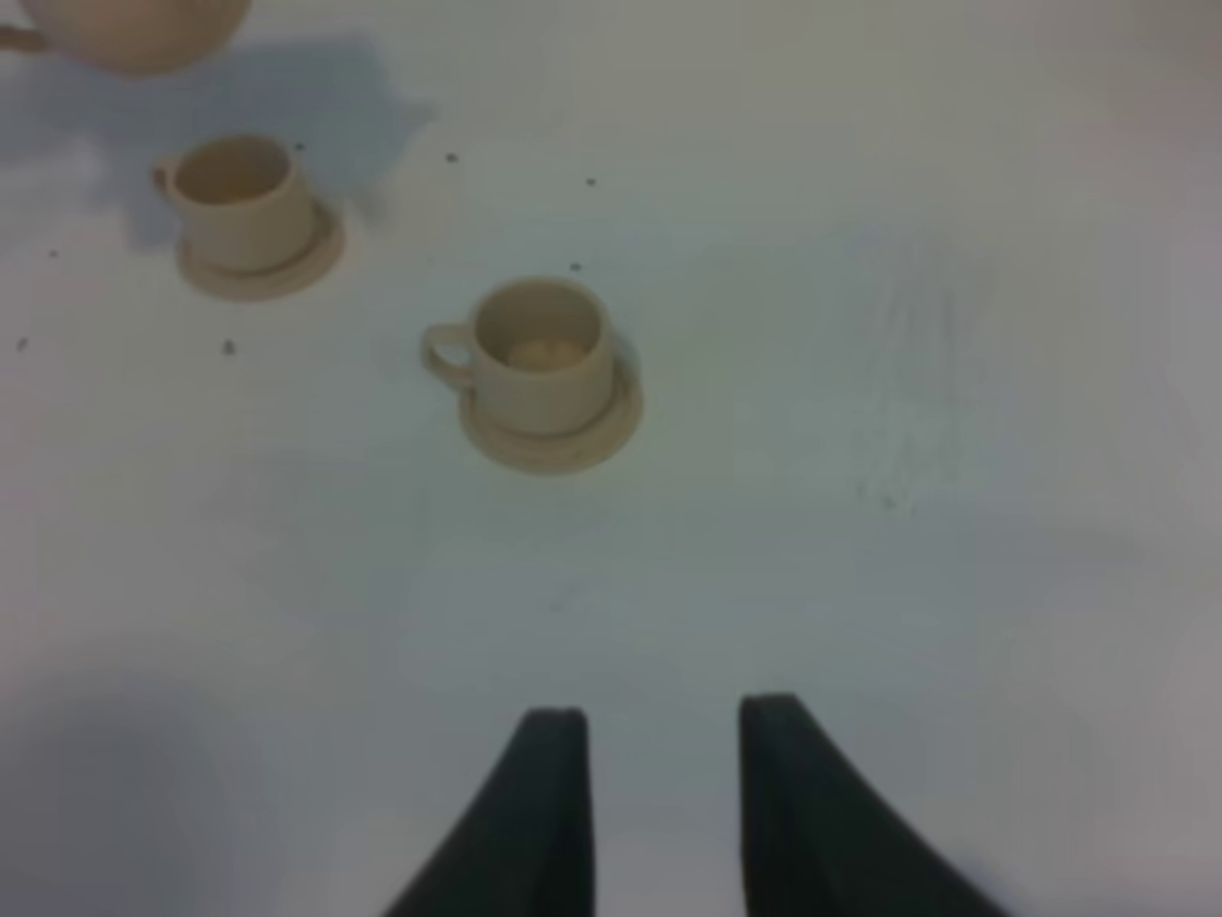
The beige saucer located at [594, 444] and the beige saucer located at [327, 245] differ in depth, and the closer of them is the beige saucer located at [594, 444].
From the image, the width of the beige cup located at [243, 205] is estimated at 0.058 metres.
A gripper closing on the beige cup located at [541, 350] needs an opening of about 0.061 metres.
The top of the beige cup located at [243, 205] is 0.050 metres above the table.
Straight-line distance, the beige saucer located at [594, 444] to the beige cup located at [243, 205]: 0.188 metres.
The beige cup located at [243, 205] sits 0.503 metres from the camera.
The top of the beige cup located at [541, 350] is 0.051 metres above the table.
